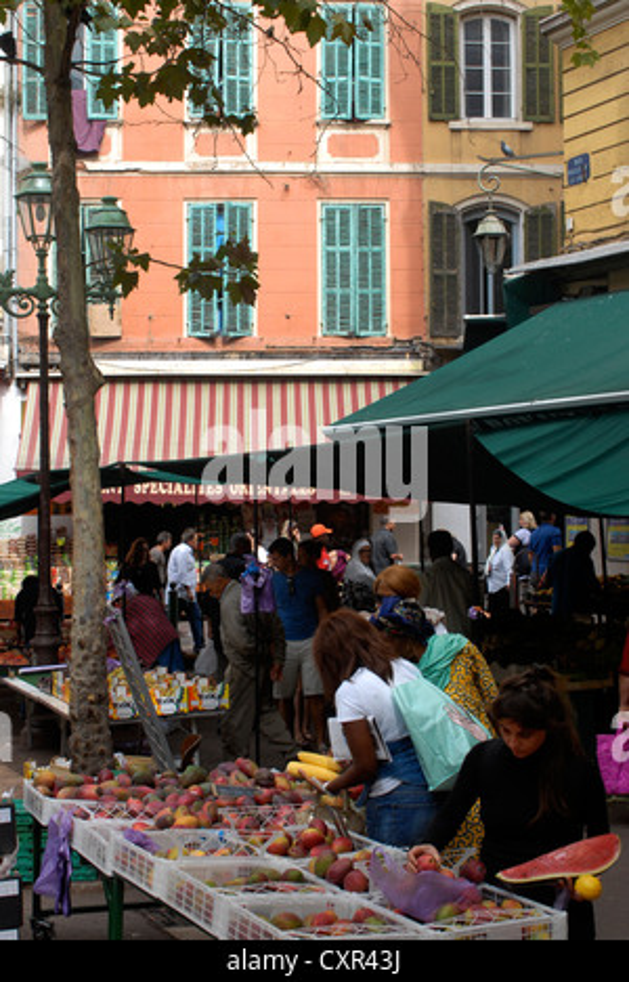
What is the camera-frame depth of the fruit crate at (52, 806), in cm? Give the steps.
Opposite edges: (21, 788), (92, 811)
Physical size across the view: about 31.3 cm
Size in the image = sqrt((92 - 21)^2 + (811 - 788)^2) = 75 px
Focal length: about 1460 px
Distance from the camera = focal length * physical size / size in the image = 1460 * 31.3 / 75 = 609.3 cm
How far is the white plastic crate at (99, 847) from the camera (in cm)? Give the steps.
Opposite edges: (104, 818), (104, 875)
Physical size across the view: about 22.2 cm
Size in the image = 875 - 818 = 57 px
Distance from the camera = focal length * physical size / size in the image = 1460 * 22.2 / 57 = 568.6 cm
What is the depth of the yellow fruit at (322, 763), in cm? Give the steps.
Opposite edges: (296, 753), (341, 767)
Physical size across the view: about 20.1 cm
Size in the image = sqrt((341 - 296)^2 + (767 - 753)^2) = 47 px
Distance from the camera = focal length * physical size / size in the image = 1460 * 20.1 / 47 = 624.4 cm
